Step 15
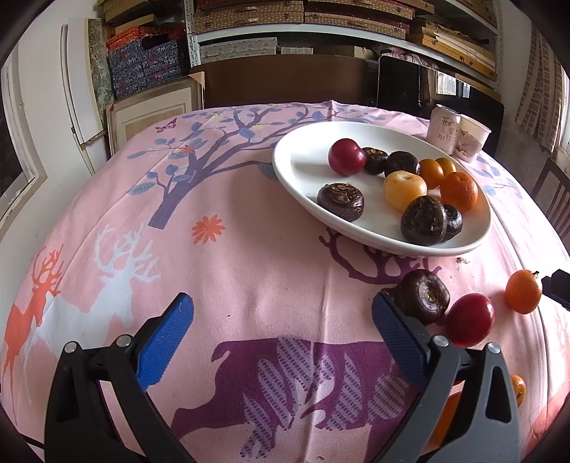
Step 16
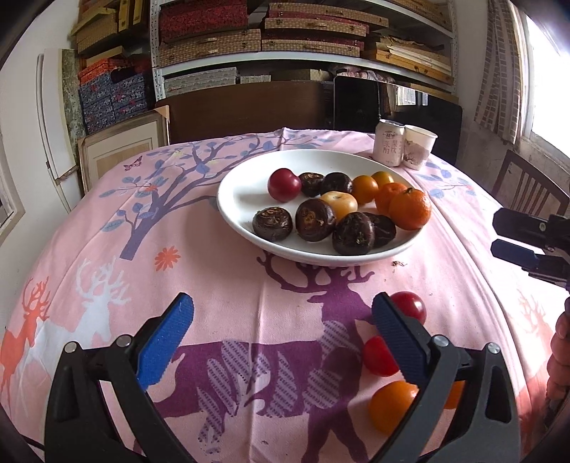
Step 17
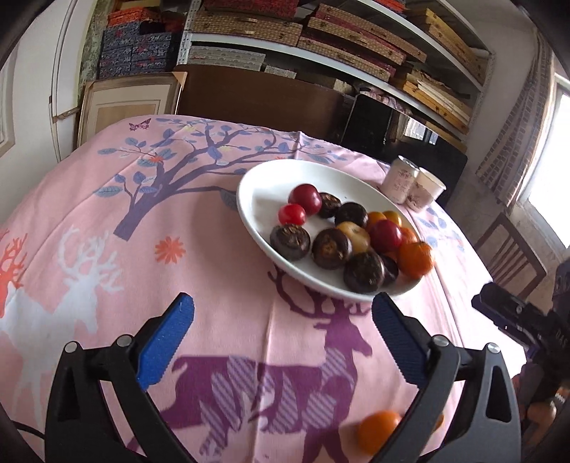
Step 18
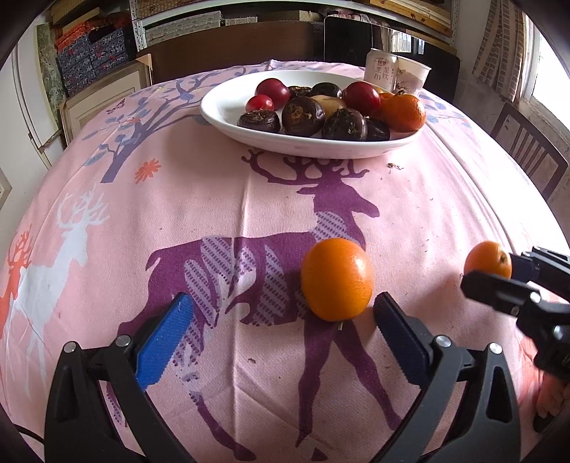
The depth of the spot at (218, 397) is 8.3cm.
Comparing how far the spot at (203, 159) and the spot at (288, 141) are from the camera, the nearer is the spot at (288, 141).
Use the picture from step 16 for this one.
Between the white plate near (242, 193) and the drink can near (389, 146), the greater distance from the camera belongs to the drink can.
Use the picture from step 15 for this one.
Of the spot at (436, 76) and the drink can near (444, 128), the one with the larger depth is the spot at (436, 76).
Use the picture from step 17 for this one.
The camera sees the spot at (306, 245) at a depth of 20.7cm.
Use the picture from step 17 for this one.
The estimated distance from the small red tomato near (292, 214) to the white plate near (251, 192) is 5.9cm.
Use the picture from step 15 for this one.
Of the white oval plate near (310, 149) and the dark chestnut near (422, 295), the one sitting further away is the white oval plate.
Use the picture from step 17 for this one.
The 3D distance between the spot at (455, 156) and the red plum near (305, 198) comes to 145.6cm.
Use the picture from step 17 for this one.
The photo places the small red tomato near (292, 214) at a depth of 23.1cm.
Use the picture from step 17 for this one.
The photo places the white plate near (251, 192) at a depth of 25.4cm.
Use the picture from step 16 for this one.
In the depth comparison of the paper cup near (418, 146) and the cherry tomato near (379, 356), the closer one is the cherry tomato.
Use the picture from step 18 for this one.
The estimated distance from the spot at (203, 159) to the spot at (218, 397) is 18.8cm.
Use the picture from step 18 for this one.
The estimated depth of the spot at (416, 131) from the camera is 16.4cm.
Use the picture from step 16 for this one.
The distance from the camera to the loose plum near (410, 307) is 12.8cm.
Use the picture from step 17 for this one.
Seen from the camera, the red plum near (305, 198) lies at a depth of 24.9cm.
